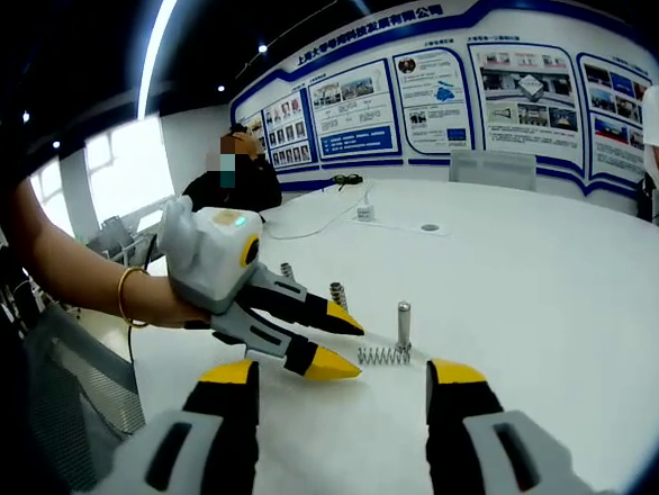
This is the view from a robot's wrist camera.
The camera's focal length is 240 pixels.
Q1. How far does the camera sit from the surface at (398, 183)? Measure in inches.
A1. 40.1 in

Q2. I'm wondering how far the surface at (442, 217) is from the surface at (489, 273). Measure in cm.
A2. 27.1 cm

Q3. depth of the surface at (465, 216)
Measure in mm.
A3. 526 mm

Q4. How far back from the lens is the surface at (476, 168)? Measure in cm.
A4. 87.7 cm

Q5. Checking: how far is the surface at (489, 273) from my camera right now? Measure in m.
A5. 0.297 m

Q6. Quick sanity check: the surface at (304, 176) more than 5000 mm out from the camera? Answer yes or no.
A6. no

